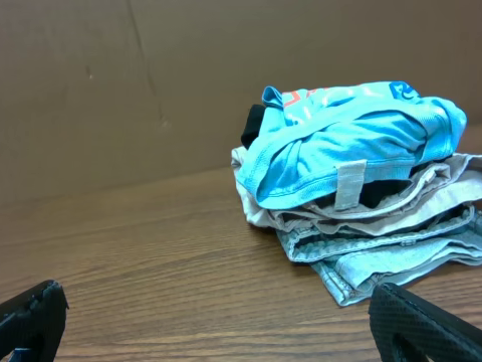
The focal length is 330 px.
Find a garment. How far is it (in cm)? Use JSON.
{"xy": [345, 137], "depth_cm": 30.2}
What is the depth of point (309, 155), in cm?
31.0
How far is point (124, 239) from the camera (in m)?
0.480
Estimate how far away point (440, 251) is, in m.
0.302
